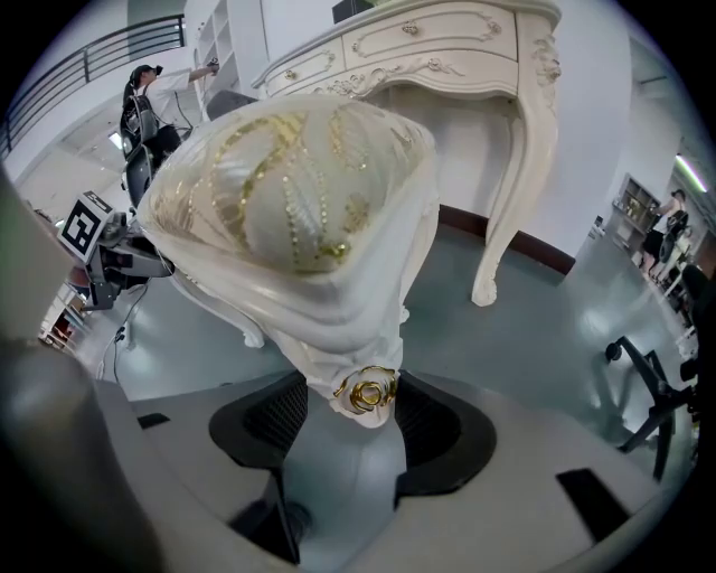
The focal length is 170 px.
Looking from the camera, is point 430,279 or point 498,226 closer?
point 498,226

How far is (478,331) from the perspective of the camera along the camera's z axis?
0.391 metres

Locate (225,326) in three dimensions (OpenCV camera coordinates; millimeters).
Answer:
(-414, 124, 462)

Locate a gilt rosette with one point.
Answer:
(370,392)

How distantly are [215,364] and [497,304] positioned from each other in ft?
2.824

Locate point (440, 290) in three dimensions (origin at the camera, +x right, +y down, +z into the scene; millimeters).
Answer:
(273, 8, 503)

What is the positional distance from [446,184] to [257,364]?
3.238 ft

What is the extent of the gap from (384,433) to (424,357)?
0.193m

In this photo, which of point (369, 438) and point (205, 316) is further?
point (205, 316)

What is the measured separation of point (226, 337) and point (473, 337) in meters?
0.709

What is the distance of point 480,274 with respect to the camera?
40.2 centimetres

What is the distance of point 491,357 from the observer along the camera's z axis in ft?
1.114

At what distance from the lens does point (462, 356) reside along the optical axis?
358 mm

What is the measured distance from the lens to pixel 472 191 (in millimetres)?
598

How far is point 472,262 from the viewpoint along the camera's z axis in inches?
22.52

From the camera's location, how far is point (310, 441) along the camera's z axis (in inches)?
10.08

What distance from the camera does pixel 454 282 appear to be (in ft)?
1.698

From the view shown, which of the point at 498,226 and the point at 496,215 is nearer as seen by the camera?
the point at 498,226
